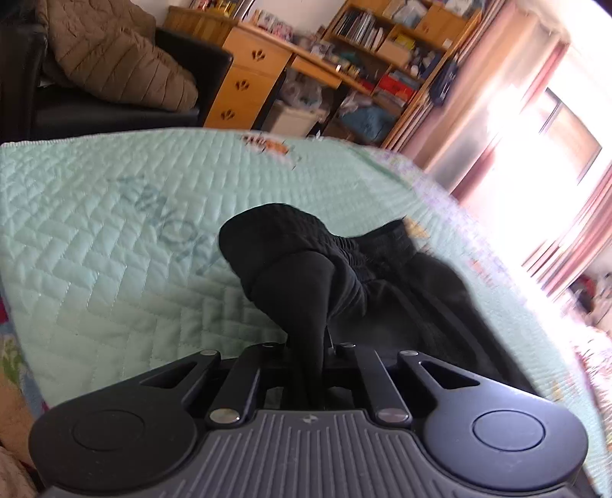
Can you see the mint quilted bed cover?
yes

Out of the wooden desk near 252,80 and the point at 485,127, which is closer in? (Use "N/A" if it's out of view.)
The wooden desk near 252,80 is closer.

